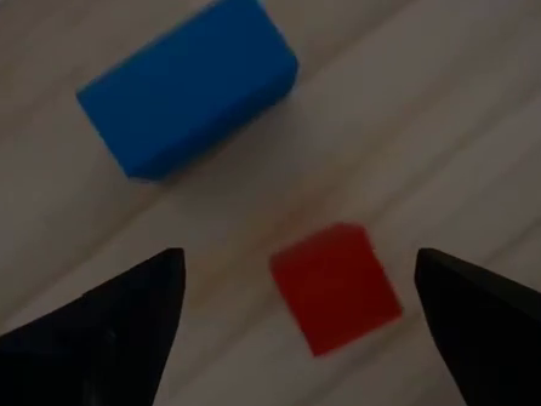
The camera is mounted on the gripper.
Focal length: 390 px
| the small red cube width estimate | 3 centimetres |
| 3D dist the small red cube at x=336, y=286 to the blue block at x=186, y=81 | 7 centimetres |
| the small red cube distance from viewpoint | 11 centimetres |
